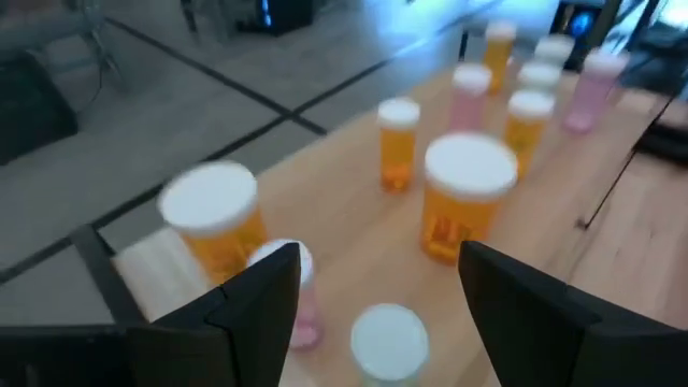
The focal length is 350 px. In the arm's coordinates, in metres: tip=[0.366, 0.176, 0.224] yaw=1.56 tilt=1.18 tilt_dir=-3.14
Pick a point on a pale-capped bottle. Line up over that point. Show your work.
Pale-capped bottle: at (388, 339)
Going straight down, the gripper lands at: (377, 305)
Gap right in the picture ≈ 0.003 m
Gap up in the picture ≈ -0.012 m
Picture right, in the arm's axes = (cos(yaw), sin(yaw)) = (cos(1.56), sin(1.56)) = (0.011, 1.000)
Picture up, in the arm's axes = (-sin(yaw), cos(yaw)) = (-1.000, 0.011)
Move = gap right × picture right + gap up × picture up = 0.003 × (0.011, 1.000) + (-0.012) × (-1.000, 0.011) = (0.012, 0.003) m
New position = tip + move = (0.366, 0.176) + (0.012, 0.003) = (0.378, 0.179) m
Length of the move = √(0.012² + 0.003²) = 0.012 m
Already lined up (within 0.02 m)? 0.012 < 0.02, so yes
